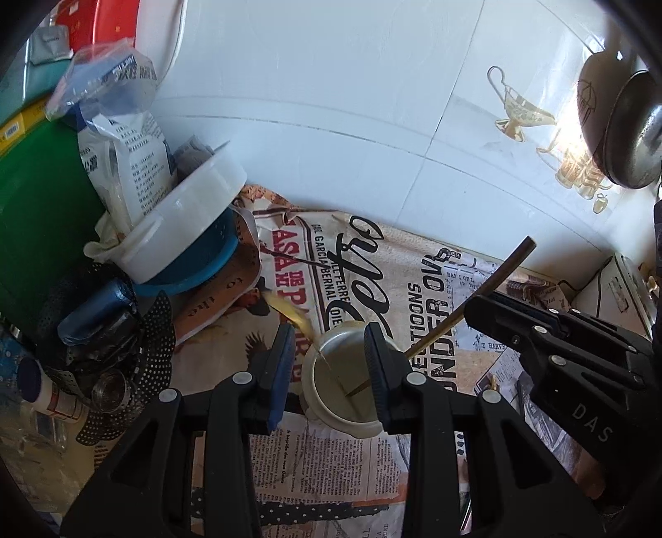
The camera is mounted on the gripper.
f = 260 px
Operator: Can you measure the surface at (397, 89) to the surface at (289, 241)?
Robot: From the surface at (397, 89) to the surface at (289, 241) it is 10.1 in.
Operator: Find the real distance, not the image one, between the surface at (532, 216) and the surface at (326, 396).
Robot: A string stretched from the surface at (532, 216) to the surface at (326, 396) would measure 16.1 in.
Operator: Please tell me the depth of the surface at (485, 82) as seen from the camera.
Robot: The depth at the surface at (485, 82) is 7.7 in.
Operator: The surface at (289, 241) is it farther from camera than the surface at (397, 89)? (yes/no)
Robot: yes
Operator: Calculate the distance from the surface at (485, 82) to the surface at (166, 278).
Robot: The surface at (485, 82) and the surface at (166, 278) sit about 16.9 in from each other.
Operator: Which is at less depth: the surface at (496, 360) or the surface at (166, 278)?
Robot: Of the surface at (496, 360) and the surface at (166, 278), the shallower in depth is the surface at (166, 278).
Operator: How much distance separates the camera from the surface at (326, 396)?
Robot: The distance between the camera and the surface at (326, 396) comes out to 7.1 in.
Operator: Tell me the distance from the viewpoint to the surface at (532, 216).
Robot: The surface at (532, 216) lies at roughly 12.7 in from the camera.
